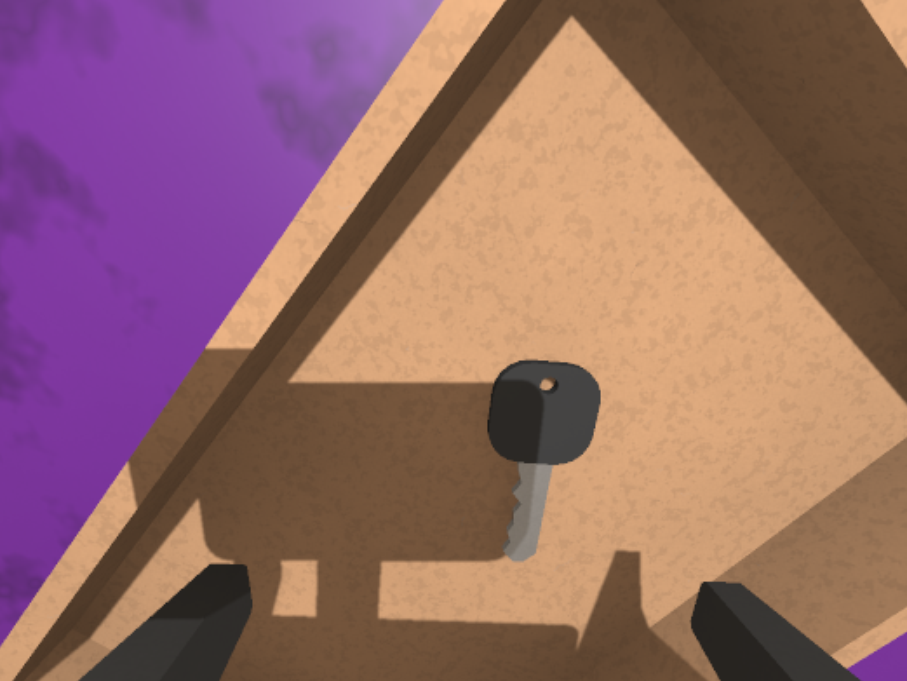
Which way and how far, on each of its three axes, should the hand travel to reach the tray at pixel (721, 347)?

Right: 56 millimeters, up: 42 millimeters, forward: 31 millimeters

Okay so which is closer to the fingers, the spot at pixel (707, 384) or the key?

The key

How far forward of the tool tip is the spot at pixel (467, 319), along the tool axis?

30 millimeters

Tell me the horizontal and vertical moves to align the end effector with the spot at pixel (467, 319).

Left: 1 millimeter, up: 48 millimeters

